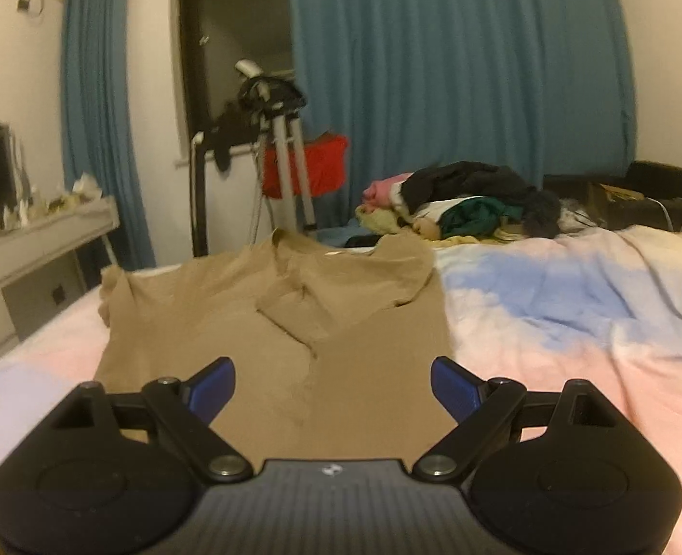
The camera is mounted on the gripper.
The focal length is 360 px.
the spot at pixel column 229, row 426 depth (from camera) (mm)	253
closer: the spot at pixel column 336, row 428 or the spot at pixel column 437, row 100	spot at pixel column 336, row 428
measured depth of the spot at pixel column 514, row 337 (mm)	344
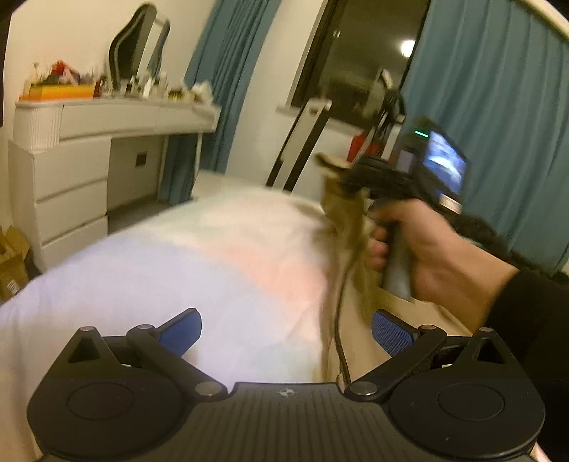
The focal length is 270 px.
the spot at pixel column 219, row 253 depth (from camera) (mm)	328
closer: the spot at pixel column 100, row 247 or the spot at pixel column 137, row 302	spot at pixel column 137, row 302
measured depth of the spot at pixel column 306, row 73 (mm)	1459
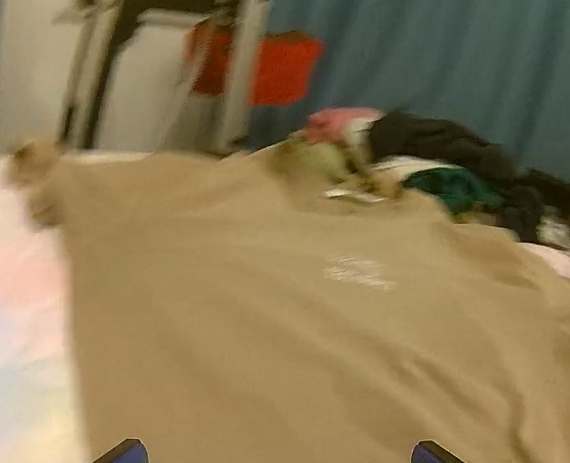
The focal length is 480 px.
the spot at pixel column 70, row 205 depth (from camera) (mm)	386
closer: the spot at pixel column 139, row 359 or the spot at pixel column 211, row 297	spot at pixel column 139, row 359
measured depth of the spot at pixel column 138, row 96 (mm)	1576
